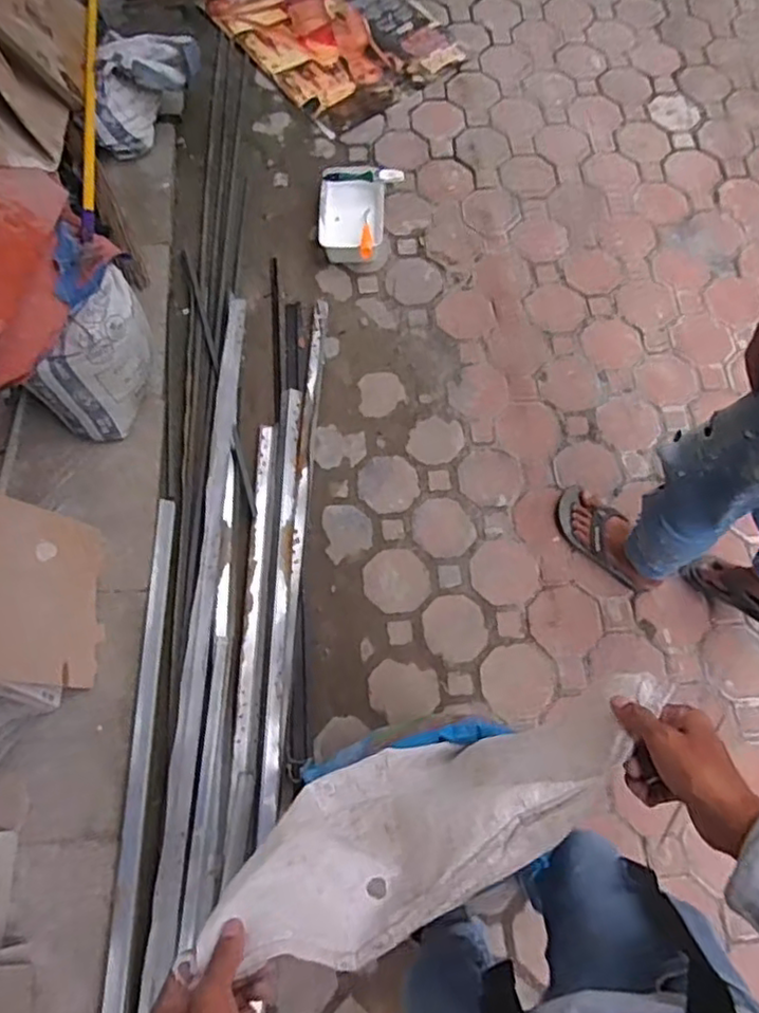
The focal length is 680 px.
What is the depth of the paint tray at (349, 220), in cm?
172.7
